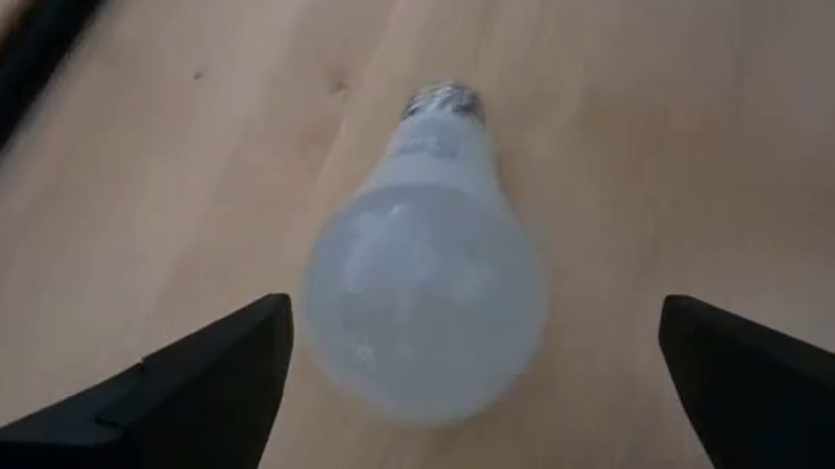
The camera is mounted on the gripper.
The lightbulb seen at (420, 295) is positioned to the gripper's left.
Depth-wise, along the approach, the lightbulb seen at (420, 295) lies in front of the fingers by 9 mm.
